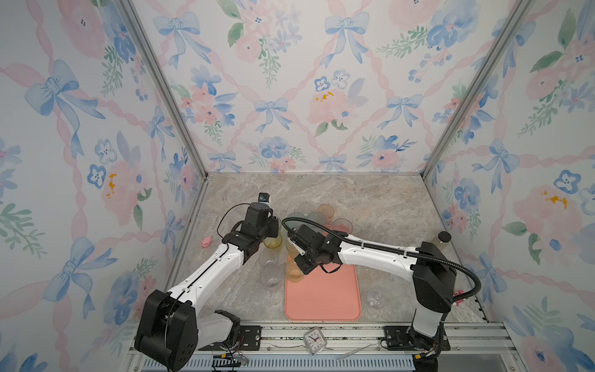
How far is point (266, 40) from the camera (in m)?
0.814
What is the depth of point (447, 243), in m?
0.897
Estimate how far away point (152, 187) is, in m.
0.850
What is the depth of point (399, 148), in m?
1.173
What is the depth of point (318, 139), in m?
1.129
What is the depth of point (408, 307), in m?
0.824
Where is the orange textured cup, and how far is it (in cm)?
(326, 209), 103.7 cm
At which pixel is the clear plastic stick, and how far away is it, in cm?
(370, 345), 74.7 cm
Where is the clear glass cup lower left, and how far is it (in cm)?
(271, 277), 88.6 cm
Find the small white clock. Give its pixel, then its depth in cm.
(315, 339), 73.6 cm
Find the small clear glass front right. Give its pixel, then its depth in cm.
(376, 300), 82.2 cm
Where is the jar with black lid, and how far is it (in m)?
(444, 236), 0.898 m
